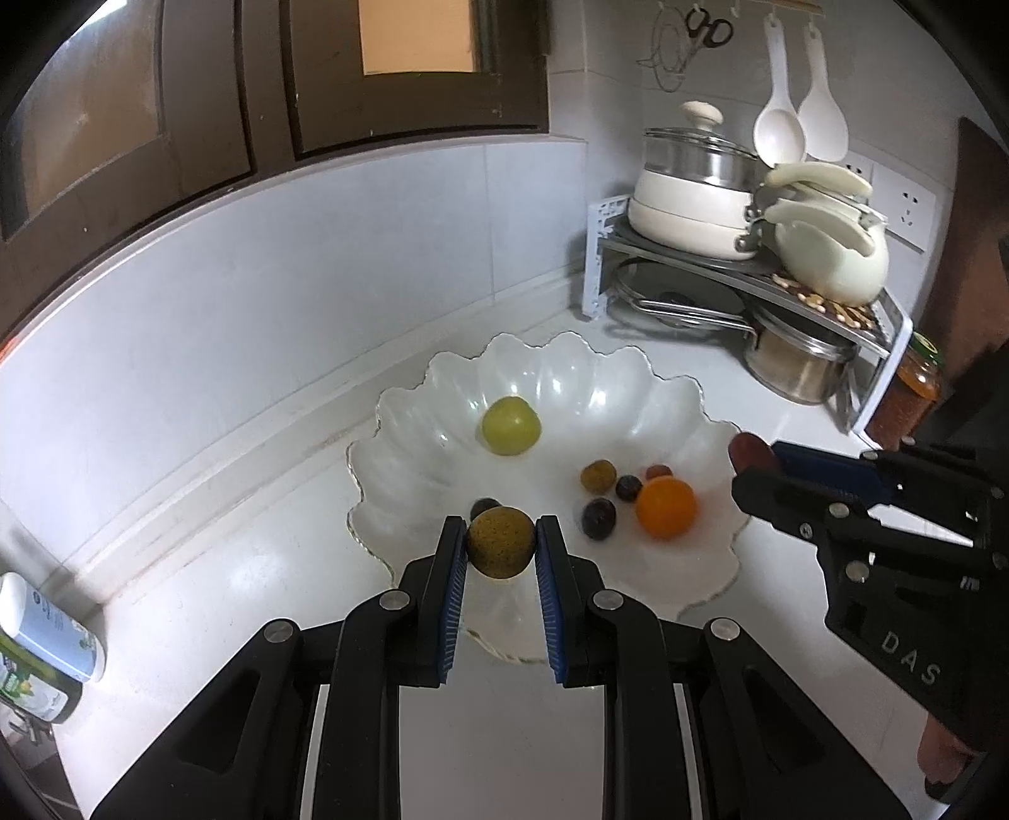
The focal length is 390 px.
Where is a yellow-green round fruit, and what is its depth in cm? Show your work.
Location: (509, 425)
Opposite edges: (483, 439), (535, 413)
Size in pixels = √((535 − 483)² + (439 − 413)²) = 58 px
Actual size ≈ 4.6 cm
Depth = focal length × actual size / size in pixels = 390 × 4.6 / 58 = 30.9 cm
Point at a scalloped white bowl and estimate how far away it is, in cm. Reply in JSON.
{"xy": [425, 468], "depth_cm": 30.5}
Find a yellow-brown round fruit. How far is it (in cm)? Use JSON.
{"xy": [600, 474], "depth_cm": 28.5}
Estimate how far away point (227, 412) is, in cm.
28.0
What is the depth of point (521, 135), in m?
0.401
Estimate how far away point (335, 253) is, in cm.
28.7
